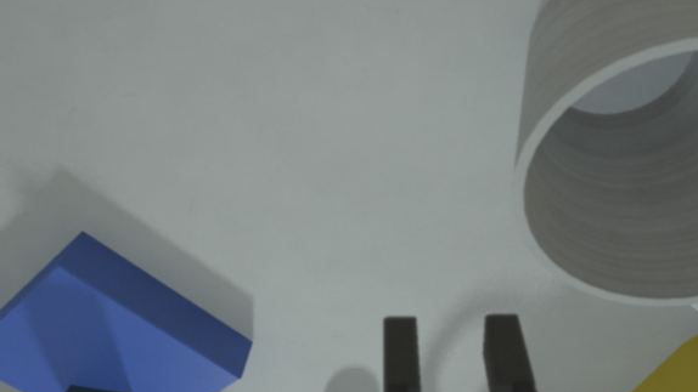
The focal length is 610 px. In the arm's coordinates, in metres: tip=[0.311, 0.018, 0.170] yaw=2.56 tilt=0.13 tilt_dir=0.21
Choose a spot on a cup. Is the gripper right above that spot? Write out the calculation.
Cup: at (648, 143)
Where the gripper would land: (450, 50)
Error right in the image ≈ 0.070 m
Error up in the image ≈ -0.025 m
Image right, in the arm's axes = (cos(yaw), sin(yaw)) = (cos(2.56), sin(2.56)) = (-0.836, 0.549)
Image up, in the arm's axes = (-sin(yaw), cos(yaw)) = (-0.549, -0.836)
Move = error right × image right + error up × image up = 0.070 × (-0.836, 0.549) + (-0.025) × (-0.549, -0.836) = (-0.045, 0.059) m
Target = tip + move = (0.311, 0.018) + (-0.045, 0.059) = (0.266, 0.077) m
Distance to move = √((-0.045)² + 0.059²) = 0.074 m
Lined up (within 0.02 m)? 0.074 ≥ 0.02, so no
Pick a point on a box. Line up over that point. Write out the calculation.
Box: at (113, 334)
Where the gripper would land: (450, 50)
Error right in the image ≈ -0.160 m
Error up in the image ≈ -0.147 m
Image right, in the arm's axes = (cos(yaw), sin(yaw)) = (cos(2.56), sin(2.56)) = (-0.836, 0.549)
Image up, in the arm's axes = (-sin(yaw), cos(yaw)) = (-0.549, -0.836)
Move = error right × image right + error up × image up = -0.160 × (-0.836, 0.549) + (-0.147) × (-0.549, -0.836) = (0.214, 0.035) m
Target = tip + move = (0.311, 0.018) + (0.214, 0.035) = (0.525, 0.053) m
Distance to move = √(0.214² + 0.035²) = 0.217 m
Lined up already (within 0.02 m)? 0.217 ≥ 0.02, so no
